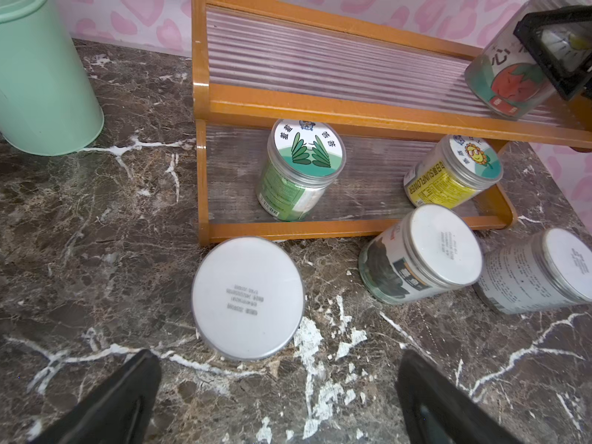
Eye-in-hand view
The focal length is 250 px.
Q: Tell me how wide the sunflower jar at (458,170) is. Roughly is fine. Tell me briefly.
A: Edge to edge, the sunflower jar at (458,170) spans 3 in.
Q: Is the breadth of the plain white lid at (248,262) smaller than 1 in? Return a boolean.
A: false
Q: which of the leaf jar at (305,162) and the sunflower jar at (458,170) does the camera see from farther away
Answer in a sentence.
A: Of the two, the leaf jar at (305,162) and the sunflower jar at (458,170), the farther is the sunflower jar.
Q: What's the depth to the plain white lid at (248,262)? Roughly is fine. Answer in a sentence.
A: From the lens, the plain white lid at (248,262) is about 8 in away.
